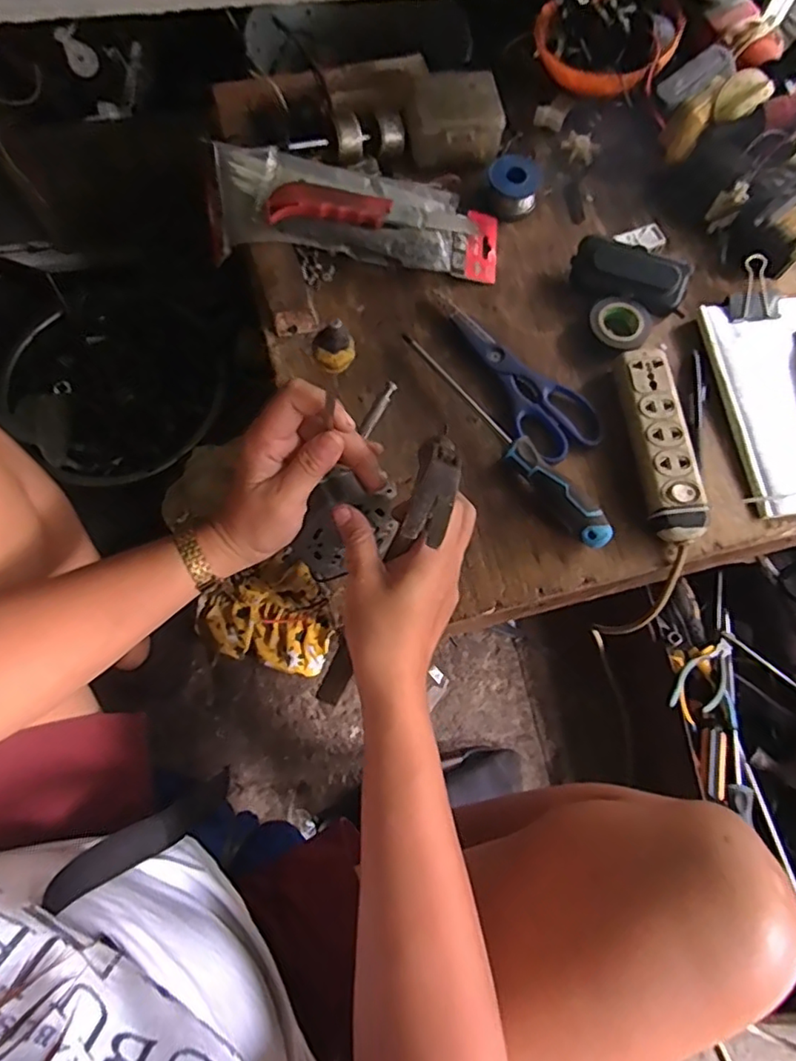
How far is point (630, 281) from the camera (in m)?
0.54
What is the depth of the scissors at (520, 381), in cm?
54.0
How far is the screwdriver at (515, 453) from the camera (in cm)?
50.6
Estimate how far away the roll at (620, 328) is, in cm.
55.0
